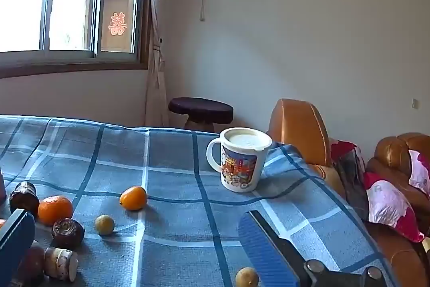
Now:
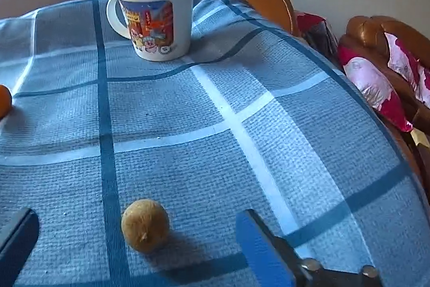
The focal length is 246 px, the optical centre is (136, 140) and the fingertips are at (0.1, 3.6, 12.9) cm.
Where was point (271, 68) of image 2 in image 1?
[309, 205]
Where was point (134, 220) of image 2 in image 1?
[246, 276]
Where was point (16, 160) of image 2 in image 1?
[162, 241]
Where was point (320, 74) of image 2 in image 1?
[336, 209]
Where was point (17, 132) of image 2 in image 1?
[156, 223]
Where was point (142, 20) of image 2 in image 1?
[236, 164]
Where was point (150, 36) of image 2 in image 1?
[237, 175]
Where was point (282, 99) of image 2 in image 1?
[313, 223]
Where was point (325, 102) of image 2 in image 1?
[336, 225]
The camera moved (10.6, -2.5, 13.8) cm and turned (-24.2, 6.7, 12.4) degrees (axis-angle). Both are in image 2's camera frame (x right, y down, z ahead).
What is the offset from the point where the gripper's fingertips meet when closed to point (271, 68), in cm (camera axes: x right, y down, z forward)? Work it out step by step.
Same point in image 1: (309, 205)
Lens distortion: too large to triangulate
Depth ≈ 19.3 cm
Right of the camera ≈ 12.3 cm
Down from the camera ≈ -6.5 cm
Offset = (right, down, depth) − fingertips = (12.3, -6.5, 19.3) − (0.1, 3.6, 12.9) = (12.2, -10.1, 6.4) cm
Between the fingers? no
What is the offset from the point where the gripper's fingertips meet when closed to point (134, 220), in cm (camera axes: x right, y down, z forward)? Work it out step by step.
Same point in image 1: (246, 276)
Lens distortion: too large to triangulate
Depth ≈ 12.2 cm
Right of the camera = (x − centre x) × depth / focal length = (134 − 136) × 12.2 / 246 = -0.1 cm
Down from the camera = (y − centre y) × depth / focal length = (220 − 140) × 12.2 / 246 = 4.0 cm
Offset = (right, down, depth) − fingertips = (-0.1, 4.0, 12.2) − (0.1, 3.6, 12.9) = (-0.2, 0.4, -0.7) cm
Between the fingers? yes
